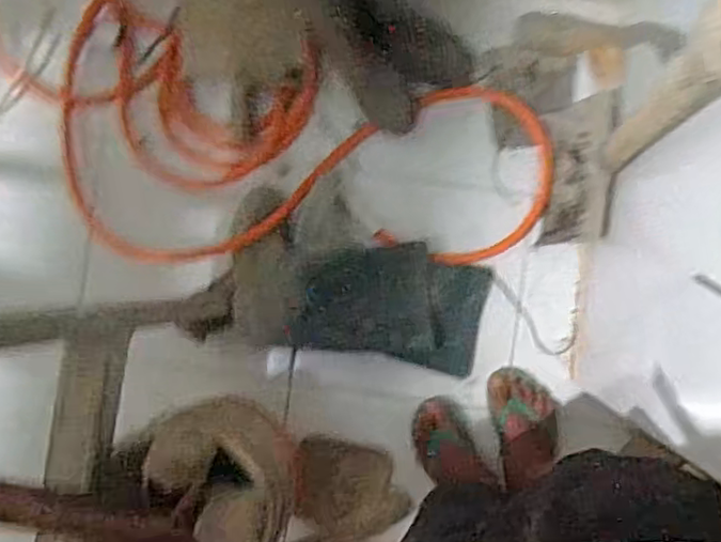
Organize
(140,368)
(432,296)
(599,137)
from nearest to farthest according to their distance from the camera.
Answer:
1. (140,368)
2. (599,137)
3. (432,296)

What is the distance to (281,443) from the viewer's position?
1226 millimetres

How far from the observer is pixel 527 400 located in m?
1.202

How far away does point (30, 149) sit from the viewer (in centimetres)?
137.9

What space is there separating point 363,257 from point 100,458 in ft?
1.779

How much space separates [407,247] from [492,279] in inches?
6.59

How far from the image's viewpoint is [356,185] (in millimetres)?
1264

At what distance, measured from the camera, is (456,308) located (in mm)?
1240

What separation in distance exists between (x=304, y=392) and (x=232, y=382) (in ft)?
0.426

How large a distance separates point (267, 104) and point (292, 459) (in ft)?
2.042

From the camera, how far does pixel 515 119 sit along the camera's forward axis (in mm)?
1230

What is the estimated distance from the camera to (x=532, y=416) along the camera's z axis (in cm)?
119.5

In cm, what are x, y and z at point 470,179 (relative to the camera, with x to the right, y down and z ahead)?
(20.9, -16.8, 126.4)

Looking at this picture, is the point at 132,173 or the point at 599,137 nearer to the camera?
the point at 599,137

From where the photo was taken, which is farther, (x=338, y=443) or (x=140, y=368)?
(x=338, y=443)

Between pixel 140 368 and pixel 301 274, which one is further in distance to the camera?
pixel 301 274

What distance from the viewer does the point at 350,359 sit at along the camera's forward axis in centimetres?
127.0

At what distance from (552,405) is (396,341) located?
0.308 meters

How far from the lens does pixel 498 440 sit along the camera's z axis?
119.9 cm

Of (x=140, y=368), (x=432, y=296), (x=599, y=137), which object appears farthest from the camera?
(x=432, y=296)

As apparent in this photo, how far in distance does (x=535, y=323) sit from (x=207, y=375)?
58.3 cm

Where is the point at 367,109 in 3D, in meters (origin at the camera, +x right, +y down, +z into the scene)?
(0.020, -0.286, 1.250)

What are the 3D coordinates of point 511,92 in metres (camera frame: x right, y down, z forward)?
(0.275, -0.318, 1.222)
